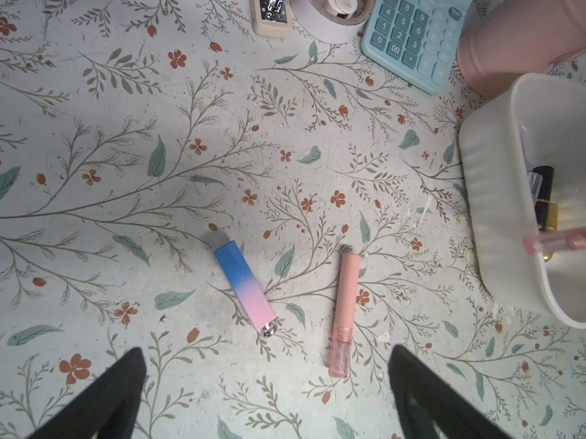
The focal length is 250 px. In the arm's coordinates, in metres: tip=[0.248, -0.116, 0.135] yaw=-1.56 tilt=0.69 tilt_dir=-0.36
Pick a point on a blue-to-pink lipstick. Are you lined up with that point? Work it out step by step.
Blue-to-pink lipstick: at (245, 289)
Where the gripper would land, going straight down: (224, 307)
Offset right in the picture ≈ 0.013 m
Offset up in the picture ≈ 0.015 m
Picture right, in the arm's axes = (cos(yaw), sin(yaw)) = (cos(-1.56), sin(-1.56)) = (0.011, -1.000)
Picture up, in the arm's axes = (-sin(yaw), cos(yaw)) = (1.000, 0.011)
Move = offset right × picture right + offset up × picture up = 0.013 × (0.011, -1.000) + 0.015 × (1.000, 0.011) = (0.015, -0.013) m
Goal = tip + move = (0.248, -0.116) + (0.015, -0.013) = (0.263, -0.129) m
Distance to move = √(0.015² + (-0.013)²) = 0.01985 m
Lined up (within 0.02 m)? 0.01985 < 0.02, so yes
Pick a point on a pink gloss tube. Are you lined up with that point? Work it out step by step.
Pink gloss tube: at (343, 312)
Where the gripper would land, going straight down: (224, 307)
Offset right in the picture ≈ 0.108 m
Offset up in the picture ≈ -0.008 m
Picture right, in the arm's axes = (cos(yaw), sin(yaw)) = (cos(-1.56), sin(-1.56)) = (0.011, -1.000)
Picture up, in the arm's axes = (-sin(yaw), cos(yaw)) = (1.000, 0.011)
Move = offset right × picture right + offset up × picture up = 0.108 × (0.011, -1.000) + (-0.008) × (1.000, 0.011) = (-0.007, -0.108) m
Goal = tip + move = (0.248, -0.116) + (-0.007, -0.108) = (0.241, -0.224) m
Distance to move = √((-0.007)² + (-0.108)²) = 0.108 m
Lined up (within 0.02 m)? 0.108 ≥ 0.02, so no
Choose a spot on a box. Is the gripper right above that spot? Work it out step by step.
Box: at (499, 212)
Where the gripper would land, going straight down: (224, 307)
Offset right in the picture ≈ 0.266 m
Offset up in the picture ≈ 0.079 m
Picture right, in the arm's axes = (cos(yaw), sin(yaw)) = (cos(-1.56), sin(-1.56)) = (0.011, -1.000)
Picture up, in the arm's axes = (-sin(yaw), cos(yaw)) = (1.000, 0.011)
Move = offset right × picture right + offset up × picture up = 0.266 × (0.011, -1.000) + 0.079 × (1.000, 0.011) = (0.082, -0.265) m
Goal = tip + move = (0.248, -0.116) + (0.082, -0.265) = (0.330, -0.381) m
Distance to move = √(0.082² + (-0.265)²) = 0.277 m
Lined up (within 0.02 m)? 0.277 ≥ 0.02, so no
